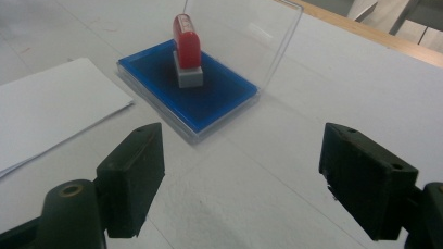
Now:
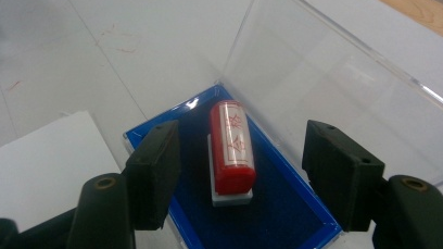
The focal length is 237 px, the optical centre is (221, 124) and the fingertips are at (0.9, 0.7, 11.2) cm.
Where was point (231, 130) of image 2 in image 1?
[184, 22]
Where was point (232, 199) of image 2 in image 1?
[190, 74]
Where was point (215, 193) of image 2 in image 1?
[180, 69]
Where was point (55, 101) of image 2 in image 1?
[61, 56]
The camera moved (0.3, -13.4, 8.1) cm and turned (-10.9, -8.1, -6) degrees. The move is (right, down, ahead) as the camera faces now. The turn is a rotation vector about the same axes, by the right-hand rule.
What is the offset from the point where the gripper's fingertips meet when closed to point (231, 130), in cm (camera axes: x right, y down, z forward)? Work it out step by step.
In image 1: (184, 22)
Lens distortion: small
Without the rotation = (184, 22) rotated by (10.9, 8.1, 6) degrees = (230, -38)
Disparity in y = -38 - 130 = -168 px
Pixels from centre = -38 - 124 = -162 px
Depth = (focal length * move down - pixels from centre * move ahead) / disparity = (237 * (-13.4) - (-162) * 8.1) / (-168) = (-3175.8 - (-1312.2)) / (-168) = -1863.6 / (-168) = 11.1 cm
Right of the camera = (x - centre x) * depth / focal length = (231 - 221) * 11.1 / 237 = 0.5 cm
Down from the camera = (y - centre y) * depth / focal length = (130 - 124) * 11.1 / 237 = 0.3 cm
Offset = (right, down, depth) - fingertips = (0.5, 0.3, 11.1) - (0.9, 0.7, 11.2) = (-0.4, -0.4, -0.1) cm
Between the fingers? yes
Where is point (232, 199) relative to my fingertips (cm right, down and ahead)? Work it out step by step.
In image 1: (190, 74)
Lens distortion: small
Without the rotation = (190, 74) rotated by (10.9, 8.1, 6) degrees = (231, 23)
Disparity in y = 23 - 199 = -176 px
Pixels from centre = 23 - 124 = -101 px
Depth = (focal length * move down - pixels from centre * move ahead) / disparity = (237 * (-13.4) - (-101) * 8.1) / (-176) = (-3175.8 - (-818.1)) / (-176) = -2357.7 / (-176) = 13.4 cm
Right of the camera = (x - centre x) * depth / focal length = (232 - 221) * 13.4 / 237 = 0.6 cm
Down from the camera = (y - centre y) * depth / focal length = (199 - 124) * 13.4 / 237 = 4.2 cm
Offset = (right, down, depth) - fingertips = (0.6, 4.2, 13.4) - (0.9, 0.7, 11.2) = (-0.3, 3.5, 2.2) cm
Between the fingers? no
